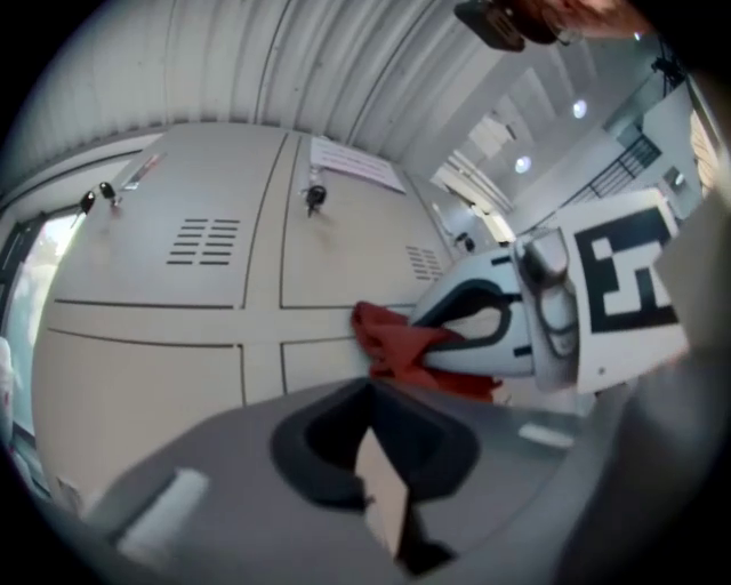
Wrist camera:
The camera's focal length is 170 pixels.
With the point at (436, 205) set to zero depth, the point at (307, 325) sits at -11 inches.
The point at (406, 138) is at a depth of 47 inches.
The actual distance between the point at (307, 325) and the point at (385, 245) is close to 6 inches.
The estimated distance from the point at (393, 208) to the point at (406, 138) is 59 inches.
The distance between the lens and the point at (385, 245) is 9 inches.
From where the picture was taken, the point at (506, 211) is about 188 inches away.
